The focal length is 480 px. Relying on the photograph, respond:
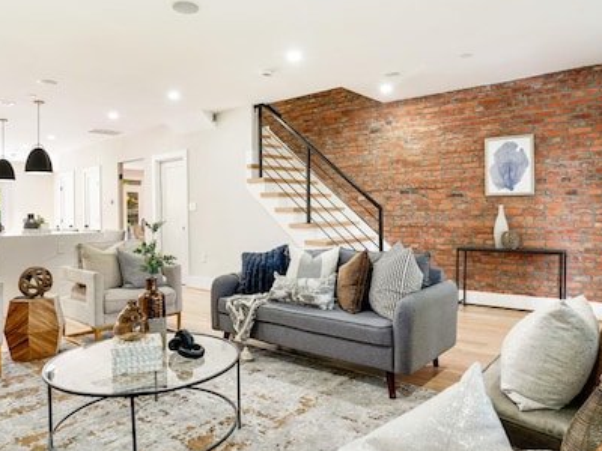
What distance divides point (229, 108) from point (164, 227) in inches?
94.8

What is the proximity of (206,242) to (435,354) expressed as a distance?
445 cm

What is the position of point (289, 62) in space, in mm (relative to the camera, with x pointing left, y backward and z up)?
(113, -4617, 1580)

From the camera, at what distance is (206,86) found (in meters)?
5.47

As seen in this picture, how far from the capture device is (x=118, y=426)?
2.60 meters

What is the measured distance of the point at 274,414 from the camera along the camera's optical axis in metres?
2.76

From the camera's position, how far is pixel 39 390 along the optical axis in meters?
3.11

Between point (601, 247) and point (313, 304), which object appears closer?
point (313, 304)

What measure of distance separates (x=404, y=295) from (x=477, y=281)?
307 centimetres

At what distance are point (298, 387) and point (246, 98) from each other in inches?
157

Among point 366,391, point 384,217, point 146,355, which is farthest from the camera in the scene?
point 384,217

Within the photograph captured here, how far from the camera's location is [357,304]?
336cm

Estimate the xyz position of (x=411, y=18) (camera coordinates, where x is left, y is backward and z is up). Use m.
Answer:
(-0.83, -3.62, 1.56)

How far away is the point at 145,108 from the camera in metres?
6.51

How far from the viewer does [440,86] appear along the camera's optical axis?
5.66 m

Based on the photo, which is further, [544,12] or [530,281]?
[530,281]

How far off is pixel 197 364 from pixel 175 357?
0.19m

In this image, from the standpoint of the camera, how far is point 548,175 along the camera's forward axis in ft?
17.4

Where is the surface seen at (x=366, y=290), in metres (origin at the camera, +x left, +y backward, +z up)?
(-0.46, -3.43, -0.46)

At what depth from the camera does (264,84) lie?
5.43 metres

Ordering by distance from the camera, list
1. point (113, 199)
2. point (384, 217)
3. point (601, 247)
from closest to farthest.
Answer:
point (601, 247) < point (384, 217) < point (113, 199)

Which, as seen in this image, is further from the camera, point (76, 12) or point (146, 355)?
point (76, 12)

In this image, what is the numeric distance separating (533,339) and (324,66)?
12.2 ft
